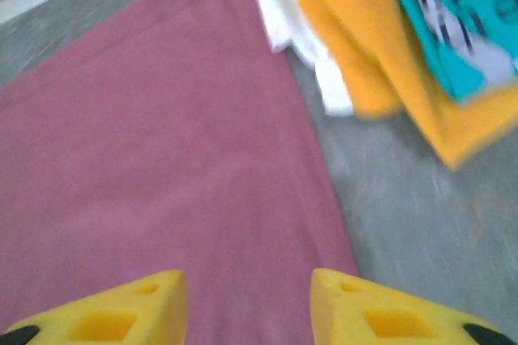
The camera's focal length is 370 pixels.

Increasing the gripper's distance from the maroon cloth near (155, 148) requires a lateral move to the right.
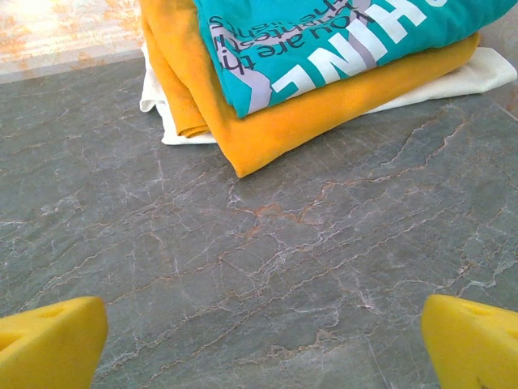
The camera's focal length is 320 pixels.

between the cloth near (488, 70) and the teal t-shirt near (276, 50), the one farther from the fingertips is the cloth.
